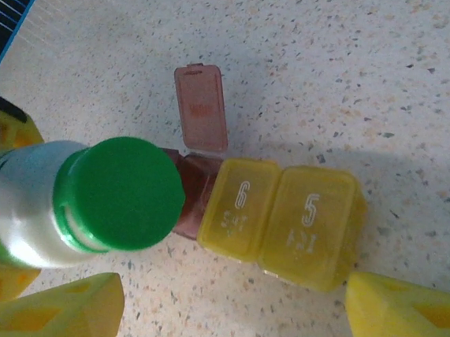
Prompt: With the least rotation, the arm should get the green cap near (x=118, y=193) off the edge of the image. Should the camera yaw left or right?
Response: right

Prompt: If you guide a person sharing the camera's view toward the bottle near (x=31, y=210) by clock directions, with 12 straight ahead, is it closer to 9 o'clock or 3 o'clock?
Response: 9 o'clock

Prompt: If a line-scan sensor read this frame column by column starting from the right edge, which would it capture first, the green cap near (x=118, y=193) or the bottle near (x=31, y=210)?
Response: the green cap

